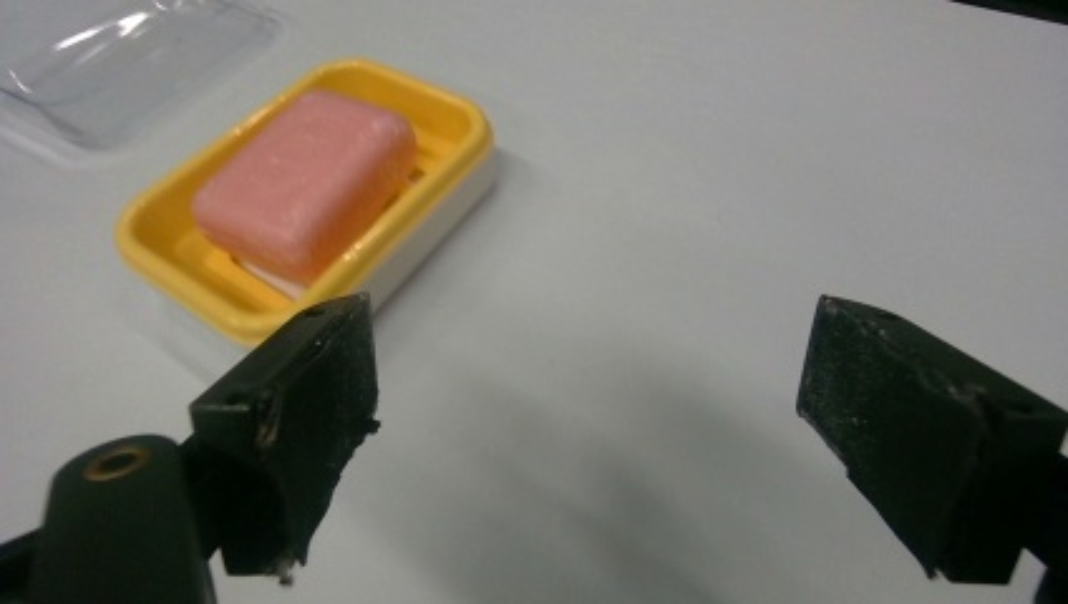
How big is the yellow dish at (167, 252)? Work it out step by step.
Physical size ≈ 13.0 cm
Edges: (183, 304), (464, 101)
Size in the image = √((464 - 183)² + (304 - 101)²) = 347 px
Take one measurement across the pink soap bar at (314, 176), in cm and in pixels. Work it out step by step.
Physical size ≈ 7.8 cm
Edges: (236, 255), (382, 109)
Size in the image = √((382 - 236)² + (255 - 109)²) = 206 px
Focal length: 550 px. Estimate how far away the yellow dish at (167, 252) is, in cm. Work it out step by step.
Depth = focal length · physical size / size in the image = 550 · 13.0 / 347 = 20.6 cm
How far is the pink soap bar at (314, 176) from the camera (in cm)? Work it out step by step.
Depth = focal length · physical size / size in the image = 550 · 7.8 / 206 = 20.8 cm
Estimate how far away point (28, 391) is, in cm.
19.9
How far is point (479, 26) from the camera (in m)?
0.323
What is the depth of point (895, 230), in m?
0.234
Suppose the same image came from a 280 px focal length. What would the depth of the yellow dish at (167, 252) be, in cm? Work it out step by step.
Depth = focal length · physical size / size in the image = 280 · 13.0 / 347 = 10.5 cm
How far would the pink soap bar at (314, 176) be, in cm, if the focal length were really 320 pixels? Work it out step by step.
Depth = focal length · physical size / size in the image = 320 · 7.8 / 206 = 12.1 cm
